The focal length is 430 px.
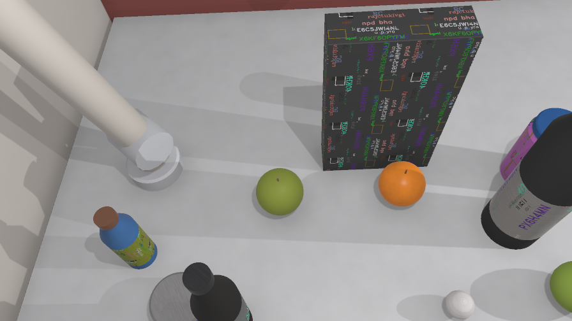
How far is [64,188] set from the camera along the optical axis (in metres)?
0.77

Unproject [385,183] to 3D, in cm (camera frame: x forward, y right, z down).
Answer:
(68.1, 16.0, 3.6)

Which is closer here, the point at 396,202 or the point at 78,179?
the point at 396,202

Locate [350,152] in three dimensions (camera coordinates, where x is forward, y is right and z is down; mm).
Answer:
(713, 107, -13)

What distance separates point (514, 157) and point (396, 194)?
0.663ft

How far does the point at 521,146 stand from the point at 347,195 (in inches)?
11.13

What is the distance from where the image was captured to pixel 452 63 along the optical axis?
540mm

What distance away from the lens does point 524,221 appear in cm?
59.6

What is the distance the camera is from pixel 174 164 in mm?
748

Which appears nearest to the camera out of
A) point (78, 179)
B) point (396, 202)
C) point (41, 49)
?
point (41, 49)

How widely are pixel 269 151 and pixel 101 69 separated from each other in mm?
439

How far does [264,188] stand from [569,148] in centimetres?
40.8

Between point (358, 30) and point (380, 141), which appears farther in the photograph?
point (380, 141)

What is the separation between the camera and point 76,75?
0.52 m

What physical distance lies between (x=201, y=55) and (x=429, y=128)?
0.53 metres

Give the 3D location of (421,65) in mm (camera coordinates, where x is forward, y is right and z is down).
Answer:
(543, 173, -121)

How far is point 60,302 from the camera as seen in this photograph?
665mm

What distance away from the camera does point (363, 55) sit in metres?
0.53

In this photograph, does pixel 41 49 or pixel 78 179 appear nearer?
pixel 41 49

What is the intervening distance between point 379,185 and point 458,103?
0.27m

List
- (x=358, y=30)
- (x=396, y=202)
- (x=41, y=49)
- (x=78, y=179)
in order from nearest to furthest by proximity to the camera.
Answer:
(x=41, y=49)
(x=358, y=30)
(x=396, y=202)
(x=78, y=179)

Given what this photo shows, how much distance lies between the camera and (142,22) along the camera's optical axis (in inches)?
39.64

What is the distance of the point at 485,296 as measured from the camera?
63.4 cm
